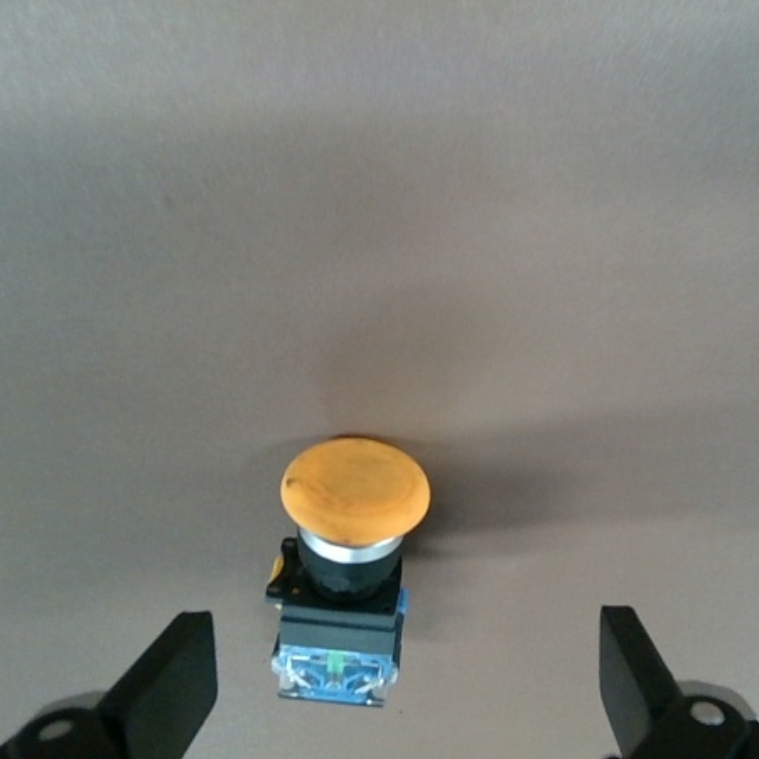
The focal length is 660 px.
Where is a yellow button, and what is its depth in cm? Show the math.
Pixel: (355, 491)
Edges: (280, 491), (429, 491)
Apparent size = 429 - 280 = 149 px
Physical size ~ 3.8 cm
Depth = focal length * physical size / apparent size = 660 * 3.8 / 149 = 16.8 cm
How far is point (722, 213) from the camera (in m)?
0.16
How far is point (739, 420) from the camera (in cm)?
18.6
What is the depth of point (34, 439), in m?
0.18
